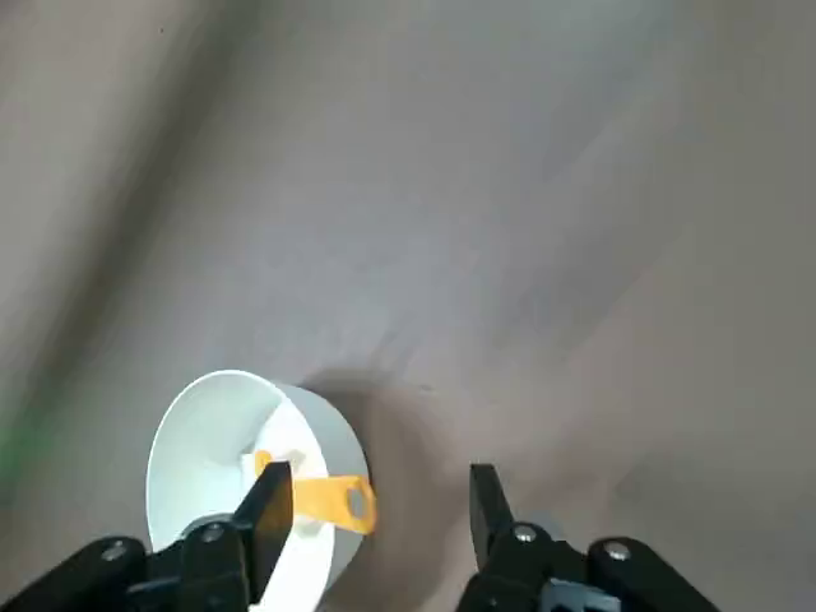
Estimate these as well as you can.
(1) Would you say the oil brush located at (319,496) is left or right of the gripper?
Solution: For the oil brush located at (319,496), it's left.
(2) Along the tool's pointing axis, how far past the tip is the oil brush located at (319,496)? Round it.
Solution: I'd say 3 centimeters.
